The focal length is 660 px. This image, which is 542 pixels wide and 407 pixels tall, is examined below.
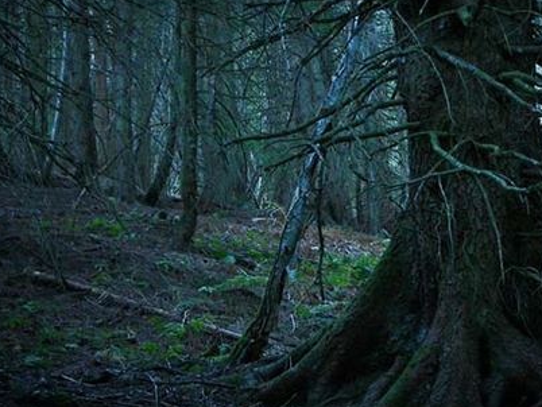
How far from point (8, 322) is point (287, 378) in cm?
356

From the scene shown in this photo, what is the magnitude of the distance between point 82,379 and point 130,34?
3.27m

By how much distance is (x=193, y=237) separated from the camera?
11.6 m

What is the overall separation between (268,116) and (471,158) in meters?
4.77

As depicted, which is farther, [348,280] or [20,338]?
[348,280]

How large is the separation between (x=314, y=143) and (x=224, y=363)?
245 centimetres

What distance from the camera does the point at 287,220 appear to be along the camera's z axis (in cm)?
569

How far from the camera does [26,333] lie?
678cm

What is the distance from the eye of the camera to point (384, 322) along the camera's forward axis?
4.51 meters

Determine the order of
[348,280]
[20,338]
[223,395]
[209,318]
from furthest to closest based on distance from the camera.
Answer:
1. [348,280]
2. [209,318]
3. [20,338]
4. [223,395]

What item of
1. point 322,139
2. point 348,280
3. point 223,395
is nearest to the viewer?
point 322,139

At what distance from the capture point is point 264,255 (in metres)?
12.1

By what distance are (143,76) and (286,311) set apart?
3595mm

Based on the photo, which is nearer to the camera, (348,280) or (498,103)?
(498,103)

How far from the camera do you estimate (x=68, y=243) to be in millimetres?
10077

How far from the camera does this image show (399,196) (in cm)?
486

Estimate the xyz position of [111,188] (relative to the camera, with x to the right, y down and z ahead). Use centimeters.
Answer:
(-362, -37, 1578)

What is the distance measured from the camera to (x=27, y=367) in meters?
5.46

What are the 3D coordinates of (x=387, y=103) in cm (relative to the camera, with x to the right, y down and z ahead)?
(74, -64, 413)

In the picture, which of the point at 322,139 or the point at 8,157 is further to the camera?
the point at 8,157

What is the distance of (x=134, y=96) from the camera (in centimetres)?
1214

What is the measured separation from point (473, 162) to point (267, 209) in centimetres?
1268

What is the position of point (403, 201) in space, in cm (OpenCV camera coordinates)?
(95, -1, 465)
